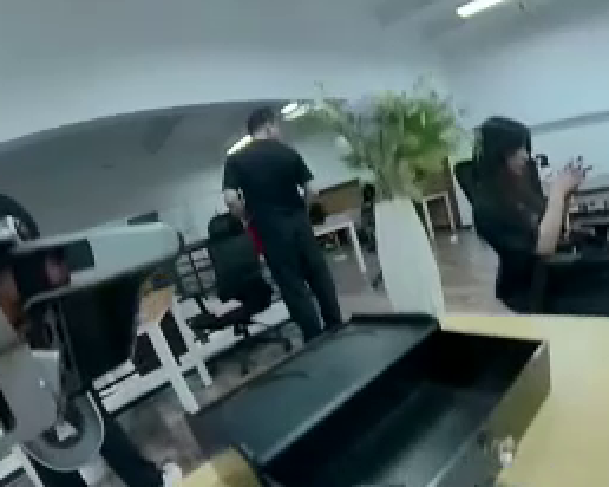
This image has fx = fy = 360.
I want the depth gap: how far behind the box at x=393, y=398 is the potted plant at x=402, y=223? In m, please.
Answer:
0.12 m
Need depth of the surface at x=298, y=403 from the camera. In m, please.
Answer:
0.30 m
Checking: how far is the surface at x=409, y=17 from my camera right now? In m, please.
Answer:
4.40 m
Seen from the camera, which is farther off, the surface at x=456, y=72 or the surface at x=345, y=15?
Answer:
The surface at x=456, y=72
Based on this photo, what's the distance between the box at x=393, y=398 and the potted plant at x=402, y=223? In m, please.
Answer:
0.22 m
How much distance lies between the surface at x=409, y=17 and the surface at x=142, y=367, point to point? In m, please.
Answer:
5.00 m
Work out how far the surface at x=355, y=351 is from the surface at x=456, y=72. In m, please.
Answer:
5.80 m
closer to camera: the surface at x=142, y=367 or the surface at x=430, y=22?
Answer:
The surface at x=142, y=367
